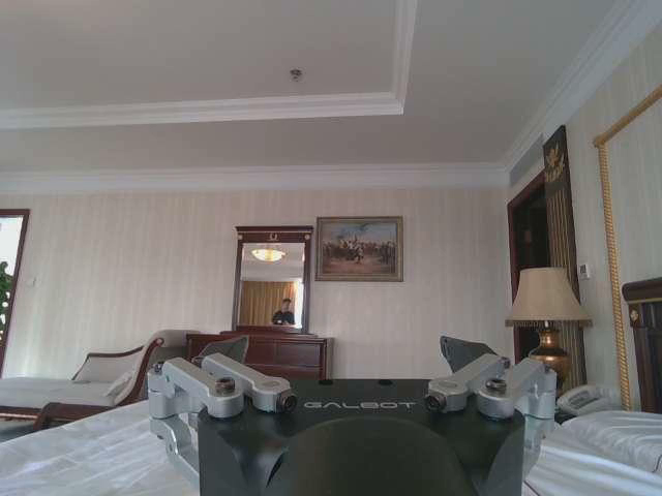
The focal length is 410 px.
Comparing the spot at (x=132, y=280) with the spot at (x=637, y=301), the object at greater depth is the spot at (x=132, y=280).
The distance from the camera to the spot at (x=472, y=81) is 2.50m.
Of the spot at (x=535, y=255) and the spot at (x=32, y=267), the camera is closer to the spot at (x=535, y=255).
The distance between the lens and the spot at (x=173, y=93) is 2.90m.
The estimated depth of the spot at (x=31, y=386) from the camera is 3.32m.
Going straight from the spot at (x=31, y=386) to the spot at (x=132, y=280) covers 1.17m.
